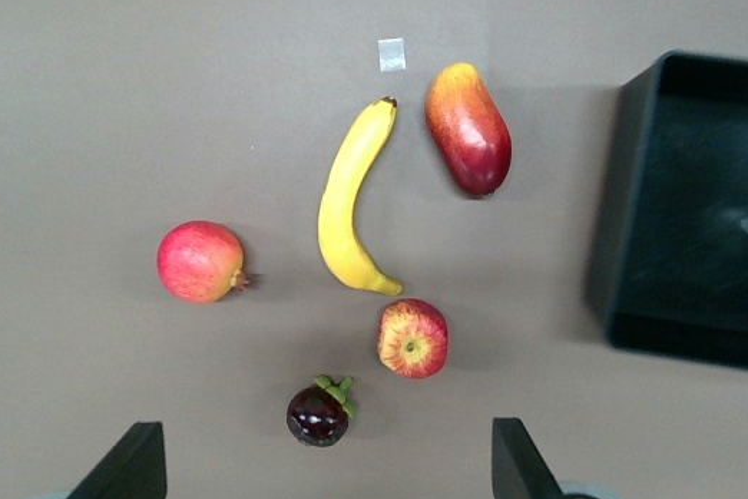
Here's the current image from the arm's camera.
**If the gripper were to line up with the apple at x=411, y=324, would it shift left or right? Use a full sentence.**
In this image, the apple at x=411, y=324 sits on the gripper's right.

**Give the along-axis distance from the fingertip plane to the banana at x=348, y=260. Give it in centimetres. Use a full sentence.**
Counting only the direction the gripper points, the banana at x=348, y=260 is ahead of the jaw tips by 36.4 centimetres.

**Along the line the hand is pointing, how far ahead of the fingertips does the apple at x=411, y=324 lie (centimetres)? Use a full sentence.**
For the fingertips to be even with the apple at x=411, y=324, the arm must advance 33.4 centimetres.

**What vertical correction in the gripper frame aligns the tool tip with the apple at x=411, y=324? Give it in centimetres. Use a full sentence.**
For the arm to point straight at the apple at x=411, y=324, its up/down shift in the gripper frame is 5.9 centimetres down.

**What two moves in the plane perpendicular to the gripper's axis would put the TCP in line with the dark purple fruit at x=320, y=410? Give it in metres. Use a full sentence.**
The in-plane displacement from the gripper axis to the dark purple fruit at x=320, y=410 amounts to 0.035 metres left and 0.149 metres down.

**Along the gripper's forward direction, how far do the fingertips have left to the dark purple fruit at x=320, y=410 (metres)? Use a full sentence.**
The dark purple fruit at x=320, y=410 lies ahead of the gripper tips, along the gripper axis, by 0.353 metres.

